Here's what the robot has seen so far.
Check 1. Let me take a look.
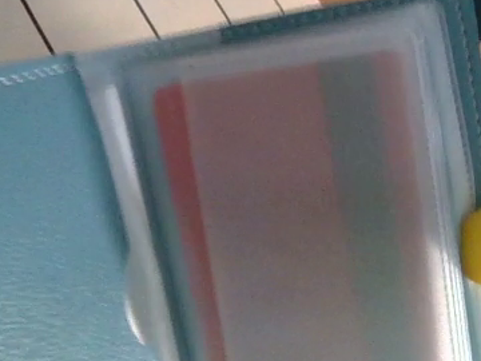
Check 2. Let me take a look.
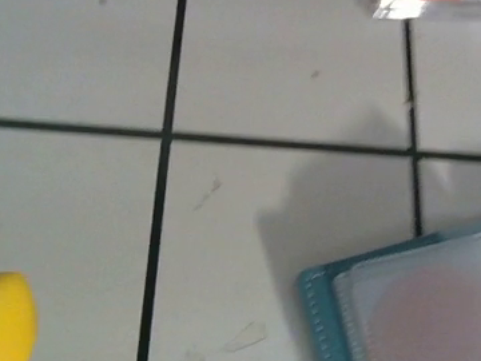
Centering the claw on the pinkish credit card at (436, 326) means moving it 5.2 centimetres to the right and 8.1 centimetres down.
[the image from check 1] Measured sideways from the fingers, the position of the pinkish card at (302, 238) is 0.2 centimetres to the right.
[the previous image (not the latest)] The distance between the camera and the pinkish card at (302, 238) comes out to 11.6 centimetres.
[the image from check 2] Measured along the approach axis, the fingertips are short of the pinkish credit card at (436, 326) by 6.5 centimetres.
